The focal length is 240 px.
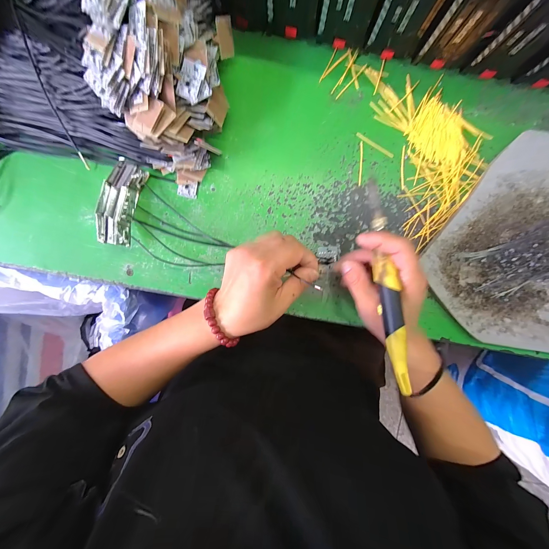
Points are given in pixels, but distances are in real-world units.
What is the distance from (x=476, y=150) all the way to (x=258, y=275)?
12.42 inches

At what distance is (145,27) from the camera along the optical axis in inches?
8.52

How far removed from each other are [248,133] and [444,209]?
263mm

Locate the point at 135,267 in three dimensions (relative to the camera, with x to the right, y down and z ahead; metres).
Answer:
(-0.181, -0.009, 0.314)

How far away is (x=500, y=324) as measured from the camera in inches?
11.66

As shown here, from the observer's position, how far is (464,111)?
0.969ft

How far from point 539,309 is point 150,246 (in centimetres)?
48.8

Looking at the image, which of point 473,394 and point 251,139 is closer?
point 251,139

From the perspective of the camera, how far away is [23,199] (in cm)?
30.9

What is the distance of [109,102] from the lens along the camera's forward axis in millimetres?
247

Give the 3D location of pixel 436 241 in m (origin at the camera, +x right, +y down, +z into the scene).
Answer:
(0.198, -0.040, 0.294)

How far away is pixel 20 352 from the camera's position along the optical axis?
78.7cm

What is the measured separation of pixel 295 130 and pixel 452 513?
39.8 cm

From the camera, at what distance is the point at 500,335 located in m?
0.294

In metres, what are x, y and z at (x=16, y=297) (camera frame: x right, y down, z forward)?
(-0.419, 0.038, 0.392)

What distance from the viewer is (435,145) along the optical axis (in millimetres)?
295

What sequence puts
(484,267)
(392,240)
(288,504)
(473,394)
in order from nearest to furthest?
(288,504) < (392,240) < (484,267) < (473,394)

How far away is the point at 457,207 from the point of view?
0.299 metres

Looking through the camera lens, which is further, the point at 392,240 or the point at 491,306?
the point at 491,306

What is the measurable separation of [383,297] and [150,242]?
282 mm

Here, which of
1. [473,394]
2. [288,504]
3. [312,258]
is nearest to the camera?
[288,504]

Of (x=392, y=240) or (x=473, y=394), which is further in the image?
(x=473, y=394)

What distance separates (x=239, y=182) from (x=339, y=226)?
5.46 inches
